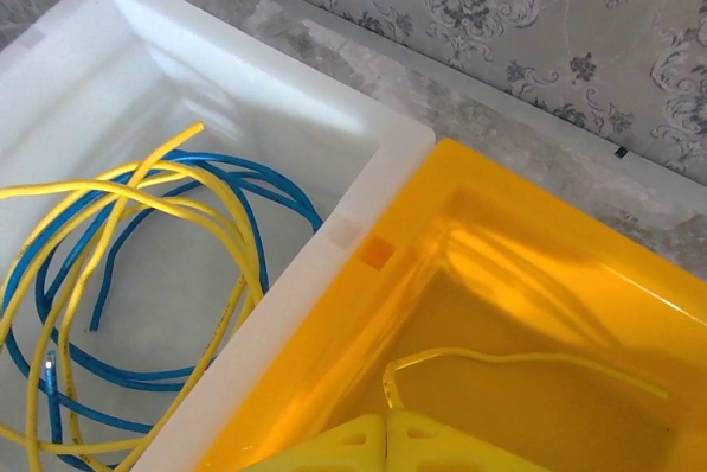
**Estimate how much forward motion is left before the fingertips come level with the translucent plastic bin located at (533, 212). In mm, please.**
Something like 30 millimeters.

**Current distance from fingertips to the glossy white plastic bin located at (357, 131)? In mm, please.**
roughly 73 millimeters

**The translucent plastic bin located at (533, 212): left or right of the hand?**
Going by the photo, right.

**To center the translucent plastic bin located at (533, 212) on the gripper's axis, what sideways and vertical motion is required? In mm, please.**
Move the gripper 34 millimeters to the right and 37 millimeters up.

